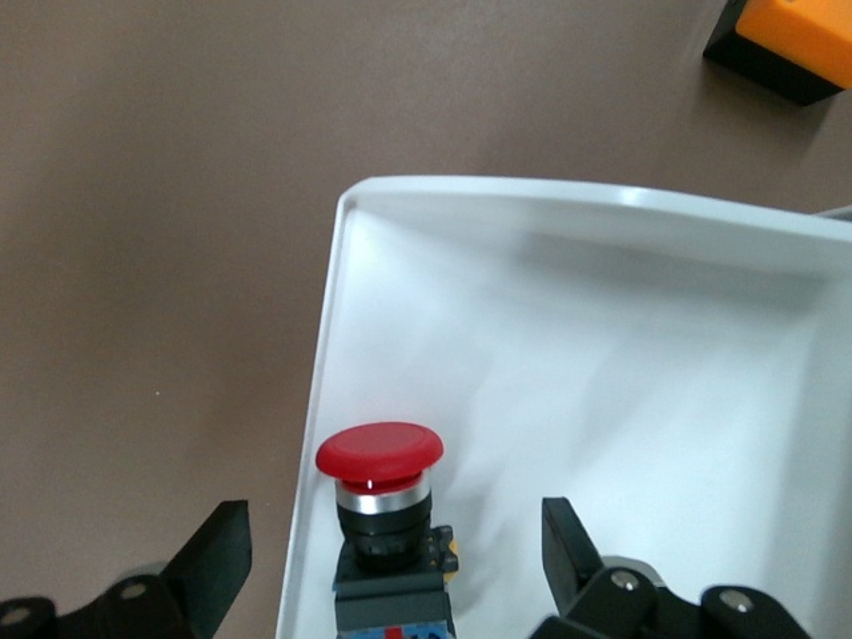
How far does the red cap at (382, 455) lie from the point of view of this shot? It's roughly 151 millimeters from the lens.
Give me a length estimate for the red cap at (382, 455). I'd guess 37 millimeters.
